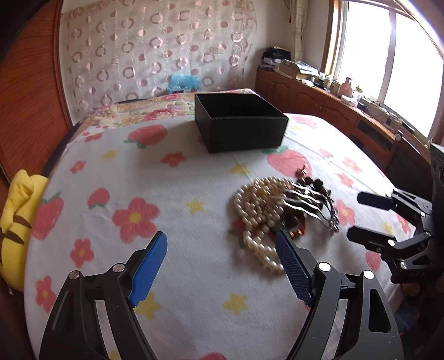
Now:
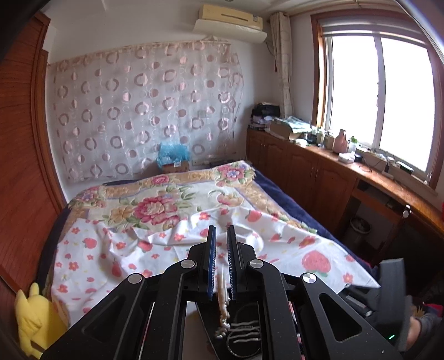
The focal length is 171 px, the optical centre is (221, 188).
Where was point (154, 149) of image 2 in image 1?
[165, 80]
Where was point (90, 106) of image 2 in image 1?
[104, 42]
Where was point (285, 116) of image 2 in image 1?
[295, 60]
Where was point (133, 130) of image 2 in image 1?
[146, 61]
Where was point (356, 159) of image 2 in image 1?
[359, 106]
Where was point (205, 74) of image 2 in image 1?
[220, 16]
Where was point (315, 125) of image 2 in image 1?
[323, 72]
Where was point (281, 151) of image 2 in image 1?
[288, 88]
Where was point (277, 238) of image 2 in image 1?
hidden
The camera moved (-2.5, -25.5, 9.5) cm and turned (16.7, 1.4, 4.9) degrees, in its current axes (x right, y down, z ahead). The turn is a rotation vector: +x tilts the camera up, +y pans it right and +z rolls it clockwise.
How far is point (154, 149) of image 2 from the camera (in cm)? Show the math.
In image 1: (165, 80)
Lens distortion: too large to triangulate
Depth by eye ≈ 181.0 cm
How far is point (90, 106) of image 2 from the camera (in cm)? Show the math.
In image 1: (104, 42)
Lens distortion: too large to triangulate
Depth by eye ≈ 123.1 cm
